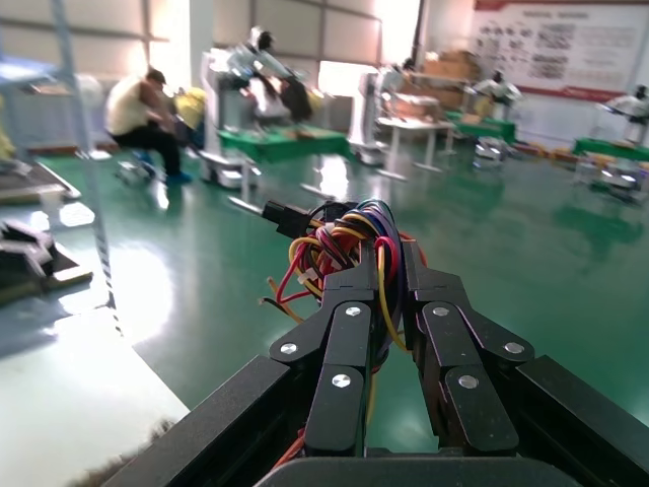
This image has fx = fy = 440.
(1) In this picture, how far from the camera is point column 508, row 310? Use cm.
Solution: Approx. 272.4 cm.
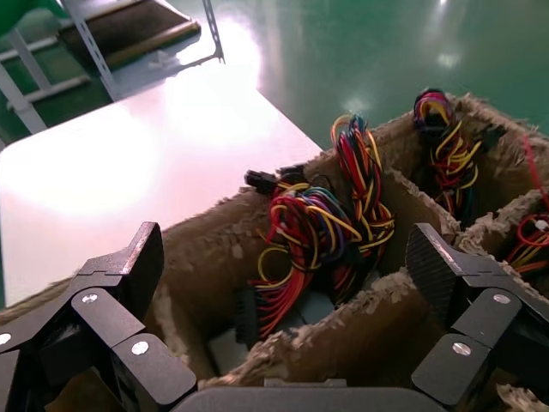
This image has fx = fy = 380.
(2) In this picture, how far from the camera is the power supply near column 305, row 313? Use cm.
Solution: Approx. 30.7 cm.
